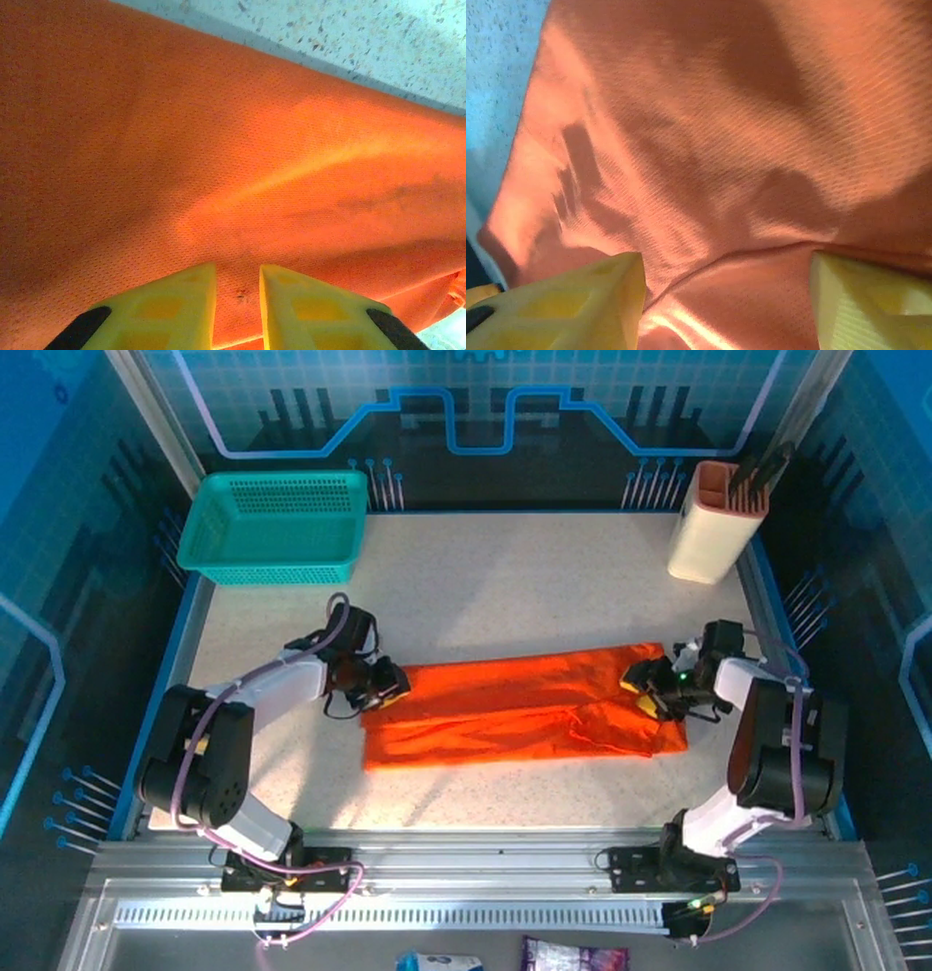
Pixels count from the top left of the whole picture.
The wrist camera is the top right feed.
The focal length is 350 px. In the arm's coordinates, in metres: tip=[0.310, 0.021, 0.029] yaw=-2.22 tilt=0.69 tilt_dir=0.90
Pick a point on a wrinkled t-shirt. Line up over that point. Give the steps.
Wrinkled t-shirt: at (773, 102)
Spot straight below the gripper: (752, 244)
Offset right in the image: about 0.002 m
Offset up in the image: about 0.044 m
Image right, in the arm's axes = (cos(yaw), sin(yaw)) = (cos(-2.22), sin(-2.22)) = (-0.605, -0.797)
Image up, in the arm's axes = (-sin(yaw), cos(yaw)) = (0.797, -0.605)
Move = offset right * image right + offset up * image up = 0.002 * (-0.605, -0.797) + 0.044 * (0.797, -0.605) = (0.034, -0.028) m
New position = tip + move = (0.310, 0.021) + (0.034, -0.028) = (0.344, -0.007) m
Length of the move = sqrt(0.034^2 + (-0.028)^2) = 0.044 m
Lined up already (within 0.02 m)? 0.044 >= 0.02, so no
